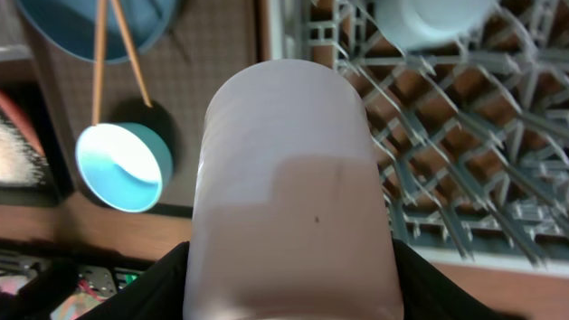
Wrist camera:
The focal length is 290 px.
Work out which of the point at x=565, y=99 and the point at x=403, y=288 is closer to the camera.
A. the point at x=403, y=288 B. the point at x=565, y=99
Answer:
A
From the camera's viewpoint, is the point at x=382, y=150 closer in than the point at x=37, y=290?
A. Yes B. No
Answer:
A
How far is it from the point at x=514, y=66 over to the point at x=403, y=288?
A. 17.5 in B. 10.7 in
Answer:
B
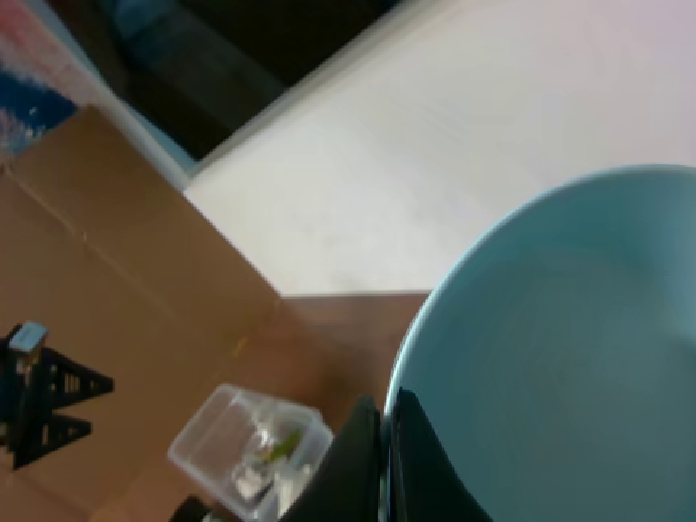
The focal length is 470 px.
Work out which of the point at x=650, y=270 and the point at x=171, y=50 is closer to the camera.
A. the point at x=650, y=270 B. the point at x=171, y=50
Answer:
A
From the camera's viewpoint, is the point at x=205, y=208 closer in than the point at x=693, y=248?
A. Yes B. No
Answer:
B
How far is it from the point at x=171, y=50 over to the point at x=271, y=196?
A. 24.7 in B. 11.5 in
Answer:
B
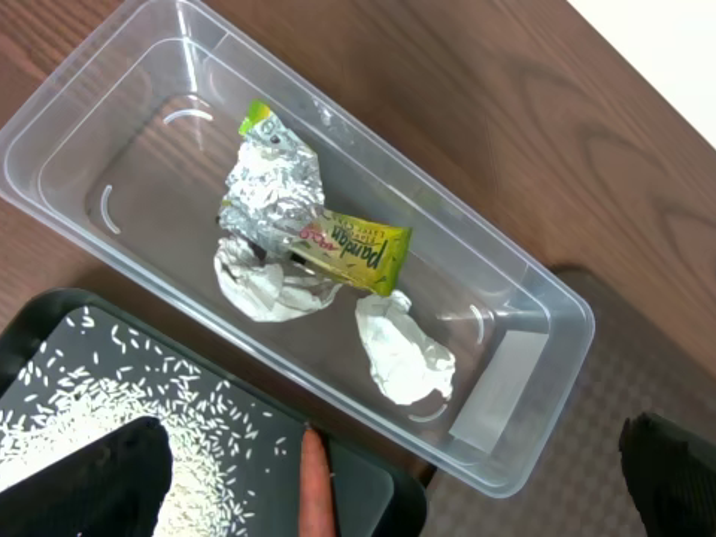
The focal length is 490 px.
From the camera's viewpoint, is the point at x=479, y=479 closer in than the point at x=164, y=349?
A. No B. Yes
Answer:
B
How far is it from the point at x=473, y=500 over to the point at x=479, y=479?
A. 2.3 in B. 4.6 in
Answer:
B
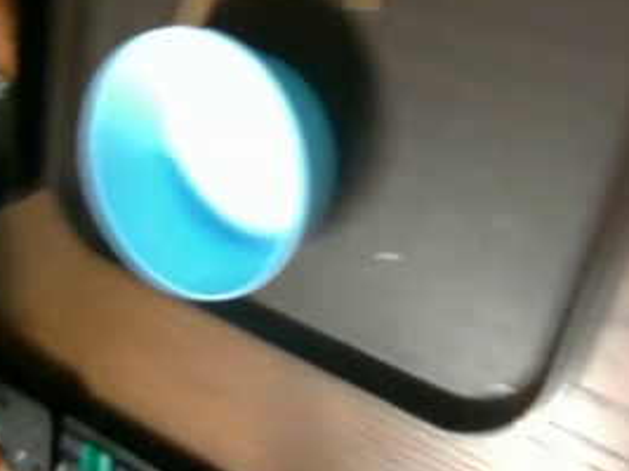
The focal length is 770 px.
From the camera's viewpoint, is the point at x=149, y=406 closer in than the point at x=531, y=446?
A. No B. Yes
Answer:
A
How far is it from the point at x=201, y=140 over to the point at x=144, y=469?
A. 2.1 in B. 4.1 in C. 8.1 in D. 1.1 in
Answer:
C
